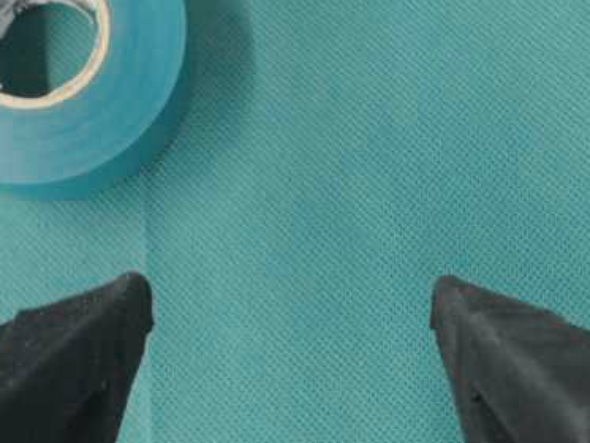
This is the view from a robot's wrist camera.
Which one is more in the foreground, the surface at column 90, row 439 or the surface at column 45, row 43? surface at column 90, row 439
I want to know how far the surface at column 451, row 345 is from the camera. In centimeters, please. A rough figure will do. 14
Is the gap between the camera and the surface at column 70, row 348 smaller than 4.8cm? Yes or no? No
Checking: how far is the surface at column 380, row 310 from my camera right now? In centimeters, please. A rough figure will do. 24
If I drew a straight line from the surface at column 45, row 43 to the surface at column 70, row 348, how long would it be? In centimeters, please. A rough figure will do. 16
need distance the surface at column 380, row 310 to the surface at column 555, row 249
In centimeters, please. A rough figure will do. 4
